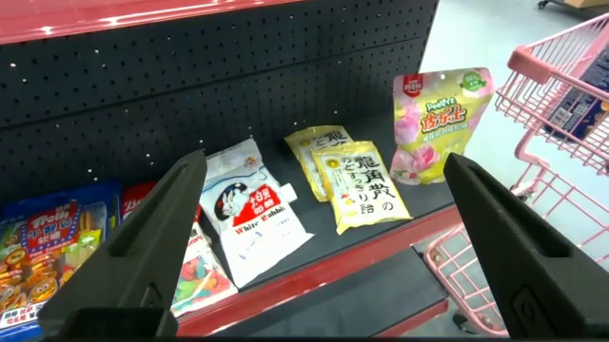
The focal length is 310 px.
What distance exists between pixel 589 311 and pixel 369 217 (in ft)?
1.468

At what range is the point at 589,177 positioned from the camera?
1.369 meters

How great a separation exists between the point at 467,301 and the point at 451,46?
6.484ft

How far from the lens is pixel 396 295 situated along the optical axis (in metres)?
0.833

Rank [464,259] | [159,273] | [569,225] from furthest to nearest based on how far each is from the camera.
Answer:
1. [569,225]
2. [464,259]
3. [159,273]

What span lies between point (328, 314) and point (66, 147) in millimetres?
668

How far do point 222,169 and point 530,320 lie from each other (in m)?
0.492

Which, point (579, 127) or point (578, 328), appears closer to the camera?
point (578, 328)

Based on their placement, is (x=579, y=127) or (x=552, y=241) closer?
(x=552, y=241)

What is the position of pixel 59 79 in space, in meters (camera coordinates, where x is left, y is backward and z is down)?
(0.338, -0.424, -0.136)

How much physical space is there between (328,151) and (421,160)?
16.8 centimetres

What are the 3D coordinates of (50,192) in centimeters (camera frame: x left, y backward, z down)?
(42.8, -51.9, 2.4)

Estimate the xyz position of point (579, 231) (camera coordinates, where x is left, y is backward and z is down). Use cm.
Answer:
(-102.2, -115.8, 19.9)

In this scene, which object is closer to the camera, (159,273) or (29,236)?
(159,273)

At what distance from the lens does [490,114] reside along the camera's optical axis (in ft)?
5.202

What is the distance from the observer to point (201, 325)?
42.5 cm

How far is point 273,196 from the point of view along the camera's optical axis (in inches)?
19.84

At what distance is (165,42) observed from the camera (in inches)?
17.73

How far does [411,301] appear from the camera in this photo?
826mm

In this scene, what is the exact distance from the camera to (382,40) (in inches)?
23.75

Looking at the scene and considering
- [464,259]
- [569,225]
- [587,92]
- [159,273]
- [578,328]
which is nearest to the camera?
[578,328]

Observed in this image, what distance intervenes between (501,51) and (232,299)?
8.321ft

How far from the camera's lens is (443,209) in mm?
554
